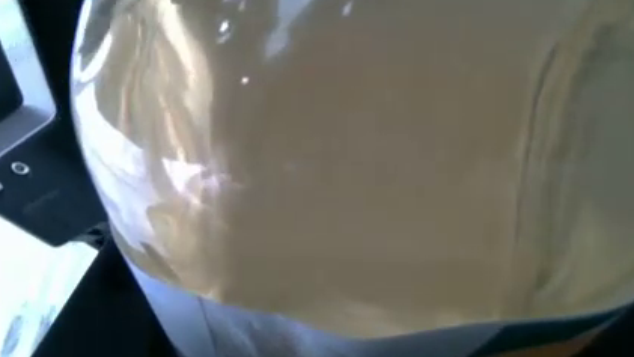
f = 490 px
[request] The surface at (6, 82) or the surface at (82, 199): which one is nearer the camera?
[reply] The surface at (6, 82)
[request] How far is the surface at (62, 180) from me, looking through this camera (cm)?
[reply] 23.2 cm
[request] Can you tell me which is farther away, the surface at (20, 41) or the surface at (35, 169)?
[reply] The surface at (35, 169)
